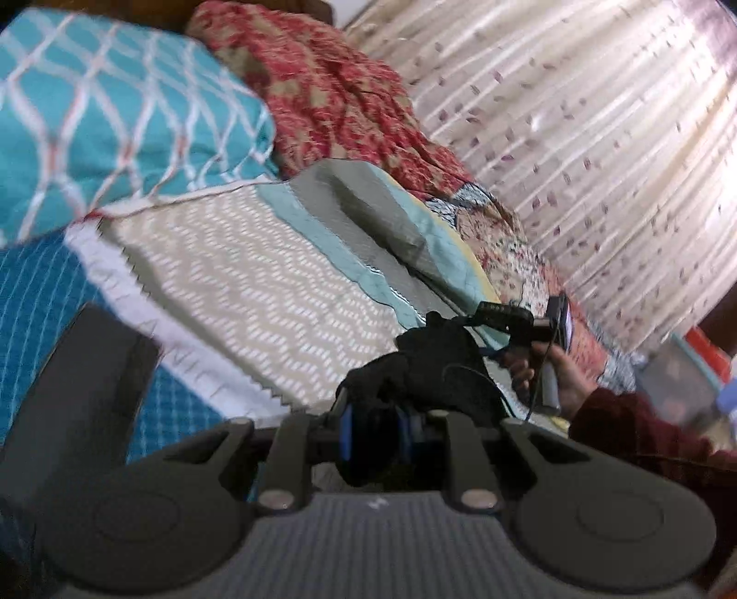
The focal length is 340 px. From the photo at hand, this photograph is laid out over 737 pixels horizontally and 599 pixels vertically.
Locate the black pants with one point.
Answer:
(429,363)

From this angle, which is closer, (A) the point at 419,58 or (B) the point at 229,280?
(B) the point at 229,280

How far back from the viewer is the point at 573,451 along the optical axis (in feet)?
0.238

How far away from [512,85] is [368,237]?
960 mm

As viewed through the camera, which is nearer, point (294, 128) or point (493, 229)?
point (294, 128)

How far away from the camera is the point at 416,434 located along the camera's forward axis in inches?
3.88

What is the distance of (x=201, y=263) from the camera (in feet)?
0.984

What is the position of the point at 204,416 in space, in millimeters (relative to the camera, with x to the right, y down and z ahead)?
(-117, 67, 204)

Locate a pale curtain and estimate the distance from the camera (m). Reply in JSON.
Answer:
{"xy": [575, 138], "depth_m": 1.040}

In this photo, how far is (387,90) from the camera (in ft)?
2.762

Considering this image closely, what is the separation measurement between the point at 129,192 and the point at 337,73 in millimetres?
639

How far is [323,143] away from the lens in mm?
607

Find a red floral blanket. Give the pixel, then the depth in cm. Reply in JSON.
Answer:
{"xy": [331, 91], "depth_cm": 63.0}

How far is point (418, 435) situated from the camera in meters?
0.098

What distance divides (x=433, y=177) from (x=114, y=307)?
831 millimetres

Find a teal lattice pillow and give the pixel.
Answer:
[114, 109]

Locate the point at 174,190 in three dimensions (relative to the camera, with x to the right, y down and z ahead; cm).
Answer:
(-23.8, -14.8, 33.3)

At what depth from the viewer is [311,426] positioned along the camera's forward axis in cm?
9.5

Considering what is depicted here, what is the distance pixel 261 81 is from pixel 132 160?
0.366 m

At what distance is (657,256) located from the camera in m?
1.170
